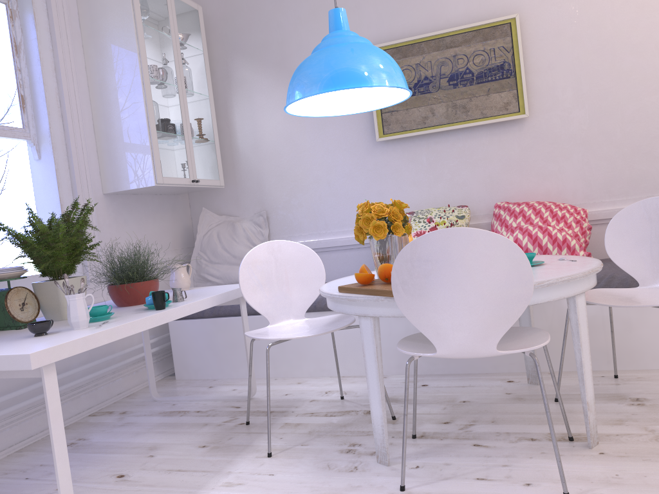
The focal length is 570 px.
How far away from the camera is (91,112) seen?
3493 millimetres

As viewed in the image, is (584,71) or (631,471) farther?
(584,71)

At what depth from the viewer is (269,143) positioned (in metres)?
4.15

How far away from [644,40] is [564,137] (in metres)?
0.68

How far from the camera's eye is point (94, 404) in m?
3.23

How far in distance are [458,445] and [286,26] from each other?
308cm

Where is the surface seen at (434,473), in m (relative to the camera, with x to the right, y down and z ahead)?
(0.36, 0.78, 1.97)

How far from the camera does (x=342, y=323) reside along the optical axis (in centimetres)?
255

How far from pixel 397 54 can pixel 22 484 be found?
313cm

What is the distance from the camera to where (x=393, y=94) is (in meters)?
2.66

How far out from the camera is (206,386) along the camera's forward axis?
3440 mm

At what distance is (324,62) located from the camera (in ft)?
7.52

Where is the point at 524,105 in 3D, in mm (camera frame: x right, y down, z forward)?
(1198, -873, 3511)

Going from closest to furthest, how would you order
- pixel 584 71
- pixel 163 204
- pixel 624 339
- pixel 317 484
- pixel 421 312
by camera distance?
pixel 421 312, pixel 317 484, pixel 624 339, pixel 584 71, pixel 163 204

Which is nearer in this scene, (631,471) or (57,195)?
(631,471)

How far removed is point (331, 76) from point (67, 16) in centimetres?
202

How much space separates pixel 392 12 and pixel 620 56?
4.68 feet

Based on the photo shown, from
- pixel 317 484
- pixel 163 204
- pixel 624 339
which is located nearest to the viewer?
pixel 317 484

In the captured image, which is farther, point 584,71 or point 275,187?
point 275,187

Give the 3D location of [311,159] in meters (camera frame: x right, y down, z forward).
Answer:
(-0.13, -0.62, 4.06)

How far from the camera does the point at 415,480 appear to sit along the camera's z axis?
1.93 m

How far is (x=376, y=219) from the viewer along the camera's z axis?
88.2 inches

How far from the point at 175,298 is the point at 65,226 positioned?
563 mm
